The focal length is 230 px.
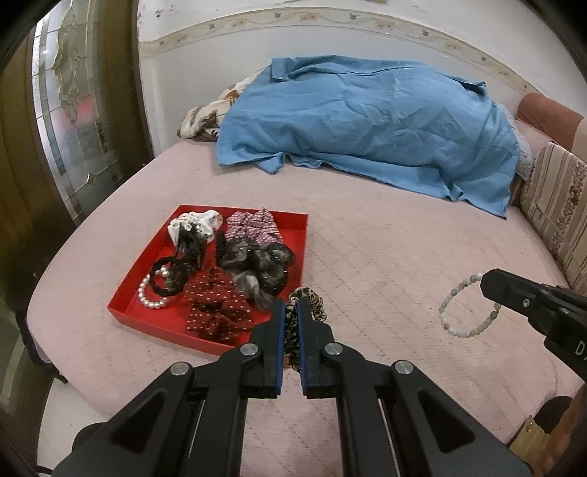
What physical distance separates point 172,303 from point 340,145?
543 mm

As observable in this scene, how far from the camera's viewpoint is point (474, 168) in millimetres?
504

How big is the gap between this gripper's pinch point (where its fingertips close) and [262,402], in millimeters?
136

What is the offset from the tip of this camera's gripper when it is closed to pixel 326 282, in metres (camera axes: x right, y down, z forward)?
(0.049, 0.016, 0.178)

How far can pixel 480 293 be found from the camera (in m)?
0.286

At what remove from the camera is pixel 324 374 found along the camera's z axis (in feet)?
0.228

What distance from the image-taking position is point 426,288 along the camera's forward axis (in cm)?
30.1

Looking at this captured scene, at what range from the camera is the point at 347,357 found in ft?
0.238

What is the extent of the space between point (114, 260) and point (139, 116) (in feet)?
3.104

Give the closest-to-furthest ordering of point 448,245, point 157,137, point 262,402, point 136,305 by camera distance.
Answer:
point 262,402 → point 136,305 → point 448,245 → point 157,137

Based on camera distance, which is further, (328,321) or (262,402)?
(328,321)

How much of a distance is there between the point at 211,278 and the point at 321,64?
84.3 cm

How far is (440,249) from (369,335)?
249 mm

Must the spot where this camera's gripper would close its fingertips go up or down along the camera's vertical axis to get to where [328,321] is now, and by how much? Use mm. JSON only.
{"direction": "down", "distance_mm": 57}

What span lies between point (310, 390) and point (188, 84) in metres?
1.212

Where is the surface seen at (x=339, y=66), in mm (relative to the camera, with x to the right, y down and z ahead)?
(179, -664, 627)

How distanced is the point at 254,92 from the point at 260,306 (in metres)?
0.714

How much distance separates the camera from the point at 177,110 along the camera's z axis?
893mm

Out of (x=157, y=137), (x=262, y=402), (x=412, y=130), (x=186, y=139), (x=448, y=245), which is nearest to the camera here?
(x=262, y=402)

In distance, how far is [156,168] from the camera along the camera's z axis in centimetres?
59.1

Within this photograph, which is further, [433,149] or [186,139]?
[186,139]

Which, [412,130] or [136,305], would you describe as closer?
[136,305]

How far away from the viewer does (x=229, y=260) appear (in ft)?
0.900

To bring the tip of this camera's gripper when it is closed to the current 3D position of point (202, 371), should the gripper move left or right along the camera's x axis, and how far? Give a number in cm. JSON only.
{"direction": "left", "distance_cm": 3.3}

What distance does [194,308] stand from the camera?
22.2 cm

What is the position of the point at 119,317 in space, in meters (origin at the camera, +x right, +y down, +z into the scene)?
(-0.215, 0.090, 0.210)

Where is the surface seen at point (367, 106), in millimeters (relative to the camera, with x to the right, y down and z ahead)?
(207, -384, 510)
